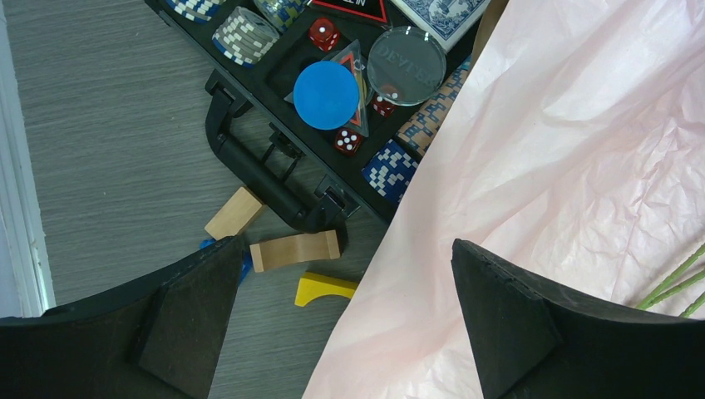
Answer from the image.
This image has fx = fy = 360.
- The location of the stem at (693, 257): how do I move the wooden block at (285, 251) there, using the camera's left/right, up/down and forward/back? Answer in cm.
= right: 35.4 / down: 0.3 / back: 1.4
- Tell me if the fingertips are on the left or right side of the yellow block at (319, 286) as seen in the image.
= right
